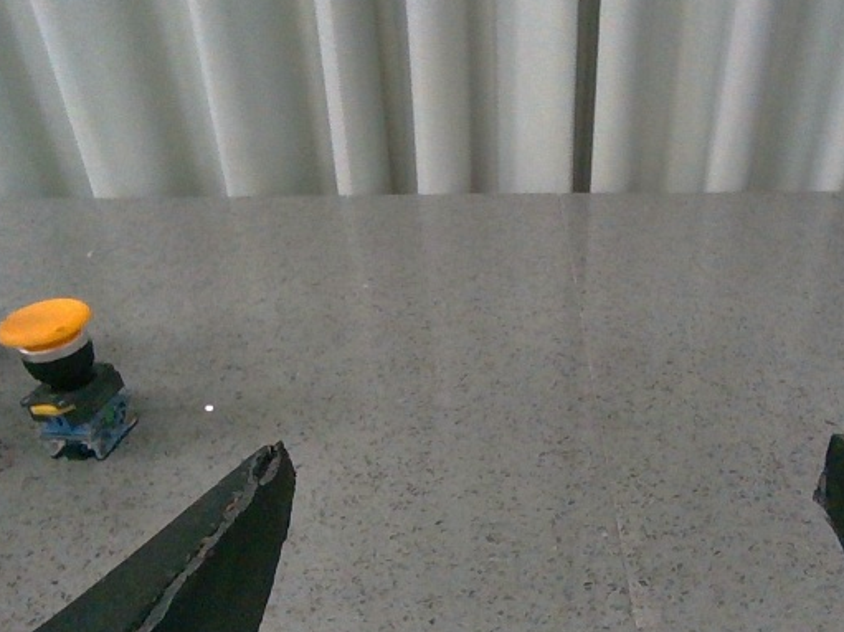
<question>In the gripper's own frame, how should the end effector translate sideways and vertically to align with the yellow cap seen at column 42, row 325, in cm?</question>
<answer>Left: 21.2 cm; down: 8.5 cm</answer>
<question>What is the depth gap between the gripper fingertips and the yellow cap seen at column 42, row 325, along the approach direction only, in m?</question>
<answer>About 0.180 m</answer>
